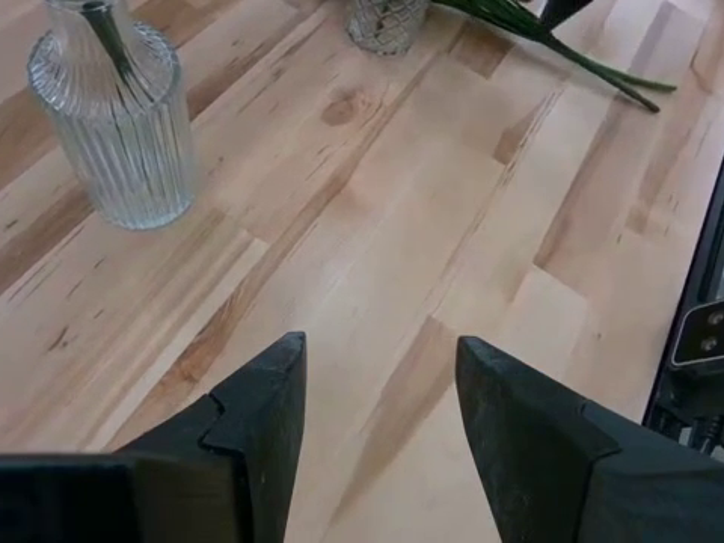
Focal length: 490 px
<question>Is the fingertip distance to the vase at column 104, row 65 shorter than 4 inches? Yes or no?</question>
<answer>No.</answer>
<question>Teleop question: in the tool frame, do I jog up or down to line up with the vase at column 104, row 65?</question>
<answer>Up.</answer>
